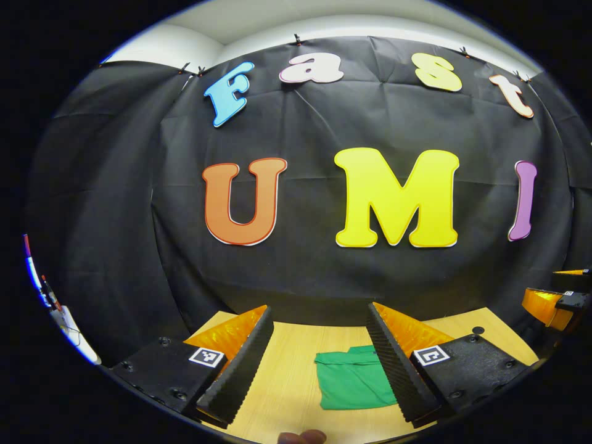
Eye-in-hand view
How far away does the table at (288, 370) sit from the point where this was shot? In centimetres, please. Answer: 38.3 centimetres
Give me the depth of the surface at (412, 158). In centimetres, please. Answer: 44.8 centimetres
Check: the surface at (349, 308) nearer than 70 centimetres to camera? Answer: Yes
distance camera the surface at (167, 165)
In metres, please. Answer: 0.619 metres
